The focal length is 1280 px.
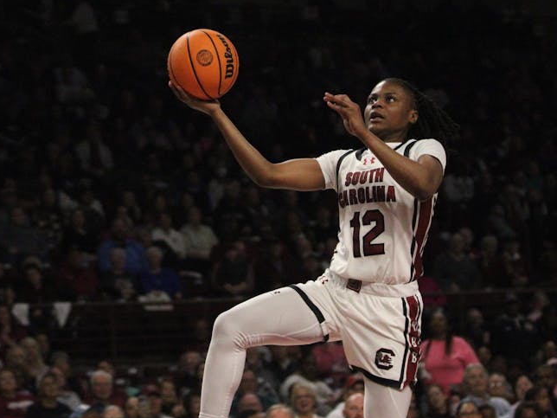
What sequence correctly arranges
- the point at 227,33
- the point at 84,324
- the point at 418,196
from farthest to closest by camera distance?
the point at 227,33, the point at 84,324, the point at 418,196

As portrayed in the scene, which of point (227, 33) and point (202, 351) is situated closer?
point (202, 351)

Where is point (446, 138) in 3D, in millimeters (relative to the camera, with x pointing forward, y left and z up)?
(6098, -805, 339)

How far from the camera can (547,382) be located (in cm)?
1202

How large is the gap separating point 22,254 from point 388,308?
8.45m

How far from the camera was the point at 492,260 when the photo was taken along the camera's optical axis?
49.9 ft

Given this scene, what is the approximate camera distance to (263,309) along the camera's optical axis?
545 cm

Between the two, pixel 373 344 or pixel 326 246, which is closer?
pixel 373 344

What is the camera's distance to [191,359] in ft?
38.1

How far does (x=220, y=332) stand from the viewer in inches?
212

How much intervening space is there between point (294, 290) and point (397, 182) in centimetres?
67

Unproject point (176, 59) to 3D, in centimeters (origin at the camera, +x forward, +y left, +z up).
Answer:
(540, 43, 63)

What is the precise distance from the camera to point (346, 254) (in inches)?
224

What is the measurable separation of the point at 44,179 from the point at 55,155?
740mm

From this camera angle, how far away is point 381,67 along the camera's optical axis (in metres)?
19.4

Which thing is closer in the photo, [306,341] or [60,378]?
[306,341]

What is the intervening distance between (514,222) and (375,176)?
11200 mm

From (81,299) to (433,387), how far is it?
3881 mm

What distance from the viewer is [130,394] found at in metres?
11.7

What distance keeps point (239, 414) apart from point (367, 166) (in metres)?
4.75

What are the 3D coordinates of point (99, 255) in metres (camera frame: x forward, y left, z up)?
(13.37, 1.86, -0.48)

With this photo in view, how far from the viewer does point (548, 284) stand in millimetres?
15558

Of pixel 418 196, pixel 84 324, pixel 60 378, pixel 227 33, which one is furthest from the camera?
pixel 227 33
